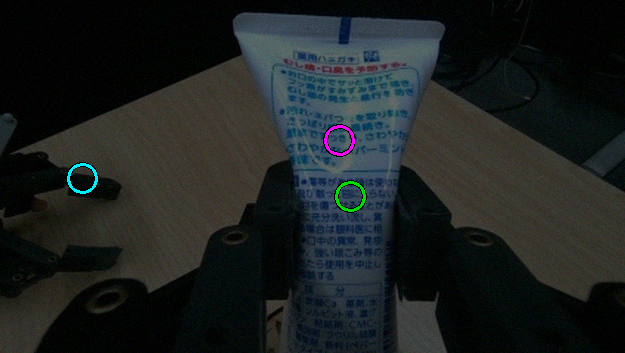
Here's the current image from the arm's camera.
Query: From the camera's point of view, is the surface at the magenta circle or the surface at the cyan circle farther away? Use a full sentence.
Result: Comparing the surface at the magenta circle and the surface at the cyan circle, the more distant object is the surface at the cyan circle.
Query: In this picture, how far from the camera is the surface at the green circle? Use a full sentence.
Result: From the viewpoint of this photo, the surface at the green circle is 8.8 cm away.
